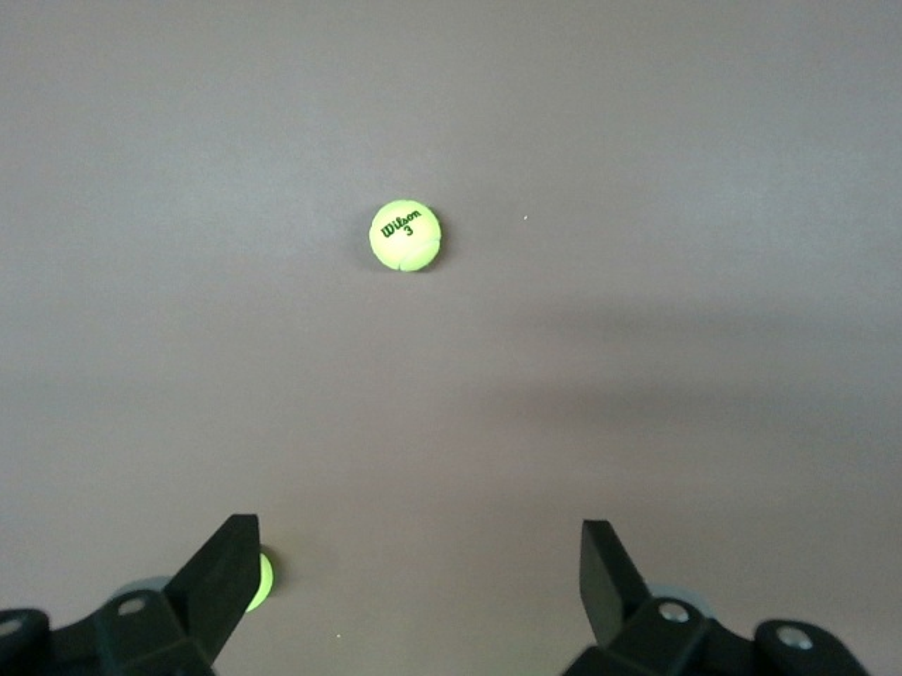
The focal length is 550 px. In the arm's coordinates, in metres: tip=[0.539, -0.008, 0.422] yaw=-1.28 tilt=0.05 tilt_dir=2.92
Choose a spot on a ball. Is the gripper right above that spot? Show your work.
Ball: pixel (405, 231)
Where the gripper would land: (455, 350)
Error right in the picture ≈ -0.043 m
Error up in the picture ≈ 0.122 m
Picture right, in the arm's axes = (cos(yaw), sin(yaw)) = (cos(-1.28), sin(-1.28)) = (0.287, -0.958)
Picture up, in the arm's axes = (-sin(yaw), cos(yaw)) = (0.958, 0.287)
Move = error right · picture right + error up · picture up = -0.043 · (0.287, -0.958) + 0.122 · (0.958, 0.287) = (0.105, 0.076) m
New position = tip + move = (0.539, -0.008) + (0.105, 0.076) = (0.644, 0.068) m
Distance to move = √(0.105² + 0.076²) = 0.130 m
Lined up (within 0.02 m)? 0.130 ≥ 0.02, so no
